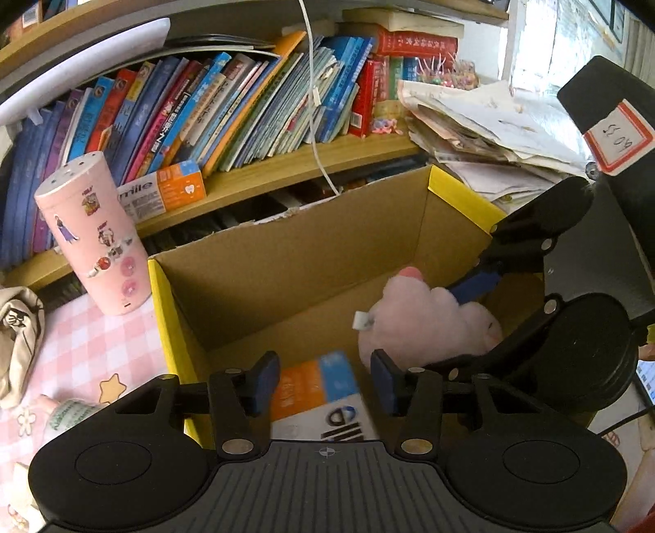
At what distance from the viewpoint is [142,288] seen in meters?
0.292

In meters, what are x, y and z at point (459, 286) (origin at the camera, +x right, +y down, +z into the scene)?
(0.090, 0.002, 0.199)

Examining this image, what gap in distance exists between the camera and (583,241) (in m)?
0.106

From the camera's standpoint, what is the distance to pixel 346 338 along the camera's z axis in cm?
27.1

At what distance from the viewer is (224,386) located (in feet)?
0.288

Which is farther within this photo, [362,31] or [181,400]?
[362,31]

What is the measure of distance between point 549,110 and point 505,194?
1.013m

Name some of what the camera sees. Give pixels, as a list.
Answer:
- toothpaste carton [324, 393]

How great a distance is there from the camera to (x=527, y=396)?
0.073 meters

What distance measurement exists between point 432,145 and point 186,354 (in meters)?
0.434

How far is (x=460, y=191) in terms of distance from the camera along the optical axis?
0.230 meters

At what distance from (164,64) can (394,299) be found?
38.4 cm

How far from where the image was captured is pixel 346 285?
29.8 centimetres

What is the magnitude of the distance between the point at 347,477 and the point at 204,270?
17.6 cm

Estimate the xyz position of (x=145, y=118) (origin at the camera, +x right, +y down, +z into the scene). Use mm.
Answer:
(-238, -213, 301)

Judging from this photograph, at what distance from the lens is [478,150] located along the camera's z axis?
32.1 cm
